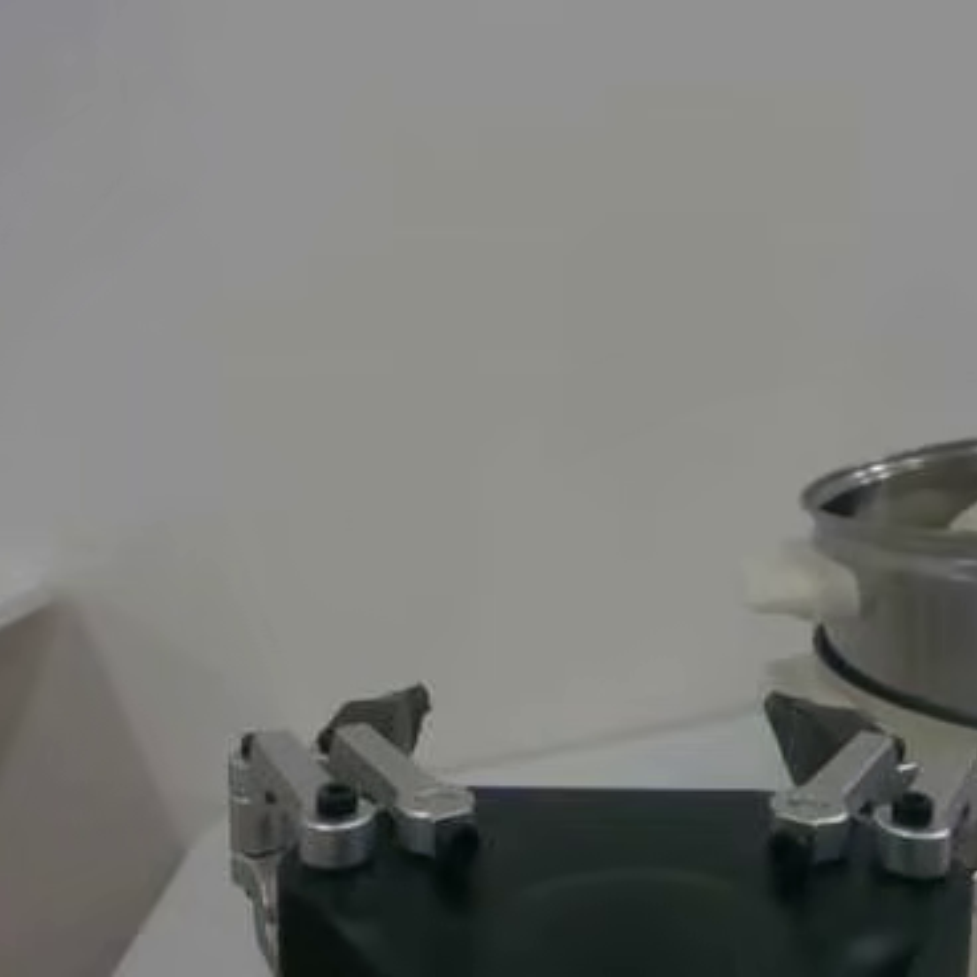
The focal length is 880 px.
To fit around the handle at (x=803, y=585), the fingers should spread 5.0 centimetres.
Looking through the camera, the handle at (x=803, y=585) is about 37.6 centimetres away.
